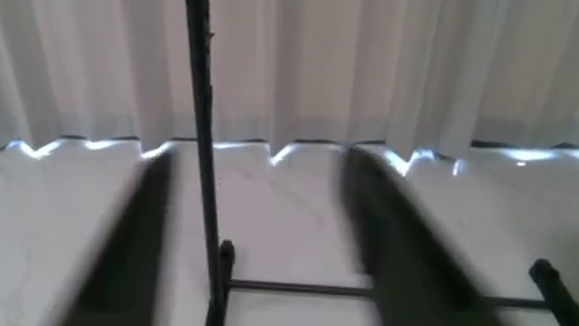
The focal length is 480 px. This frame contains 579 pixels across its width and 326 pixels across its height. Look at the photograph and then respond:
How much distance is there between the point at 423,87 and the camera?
143.2cm

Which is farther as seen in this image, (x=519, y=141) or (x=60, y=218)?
(x=519, y=141)

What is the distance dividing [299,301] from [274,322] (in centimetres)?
7.9

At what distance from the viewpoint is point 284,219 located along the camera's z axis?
1285 mm

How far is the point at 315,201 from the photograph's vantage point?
1.355 meters

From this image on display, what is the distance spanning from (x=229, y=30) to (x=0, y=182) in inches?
32.84

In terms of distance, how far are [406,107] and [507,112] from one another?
330 mm

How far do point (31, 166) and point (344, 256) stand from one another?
3.280ft

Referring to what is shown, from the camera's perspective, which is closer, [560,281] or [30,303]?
[30,303]

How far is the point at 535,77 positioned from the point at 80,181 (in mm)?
1379

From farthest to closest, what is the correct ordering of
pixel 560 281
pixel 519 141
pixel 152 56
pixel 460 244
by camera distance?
pixel 519 141, pixel 152 56, pixel 460 244, pixel 560 281

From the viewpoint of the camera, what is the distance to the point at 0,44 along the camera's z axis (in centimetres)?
130.9

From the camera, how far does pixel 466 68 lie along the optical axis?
1.422 metres

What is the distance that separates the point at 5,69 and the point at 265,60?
80.2 centimetres

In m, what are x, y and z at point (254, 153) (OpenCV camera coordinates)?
(-0.116, -0.030, 1.552)

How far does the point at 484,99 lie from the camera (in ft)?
5.025

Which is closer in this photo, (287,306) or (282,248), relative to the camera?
(287,306)

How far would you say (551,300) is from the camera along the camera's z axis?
3.504 feet

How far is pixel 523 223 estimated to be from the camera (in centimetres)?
132.7

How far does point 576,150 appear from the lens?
163.3cm

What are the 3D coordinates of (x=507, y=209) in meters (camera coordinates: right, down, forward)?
(0.582, 0.128, 1.380)

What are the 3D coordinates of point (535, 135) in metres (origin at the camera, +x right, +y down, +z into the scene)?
(0.752, -0.082, 1.597)

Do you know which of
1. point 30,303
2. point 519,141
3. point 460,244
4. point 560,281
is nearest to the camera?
point 30,303
